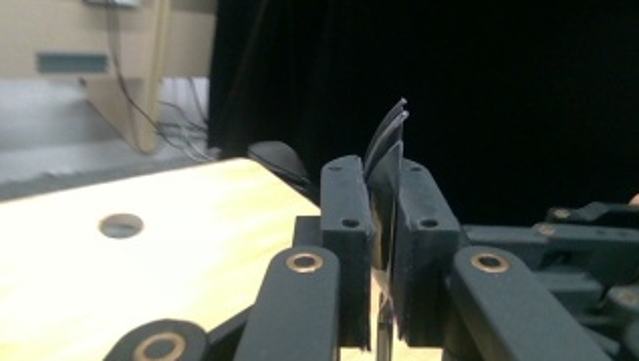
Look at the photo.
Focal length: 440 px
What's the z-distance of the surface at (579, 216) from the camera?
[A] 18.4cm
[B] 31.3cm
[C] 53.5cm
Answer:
A
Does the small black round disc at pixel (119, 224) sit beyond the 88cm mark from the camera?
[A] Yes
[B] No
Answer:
B
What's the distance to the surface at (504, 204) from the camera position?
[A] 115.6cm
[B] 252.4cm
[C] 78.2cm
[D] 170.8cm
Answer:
A
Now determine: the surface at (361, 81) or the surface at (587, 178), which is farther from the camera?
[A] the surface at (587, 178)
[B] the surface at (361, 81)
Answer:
B
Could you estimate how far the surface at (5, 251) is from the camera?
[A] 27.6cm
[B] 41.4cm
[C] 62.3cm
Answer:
B
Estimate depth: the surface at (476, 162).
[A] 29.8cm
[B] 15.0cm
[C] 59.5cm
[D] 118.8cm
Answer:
D
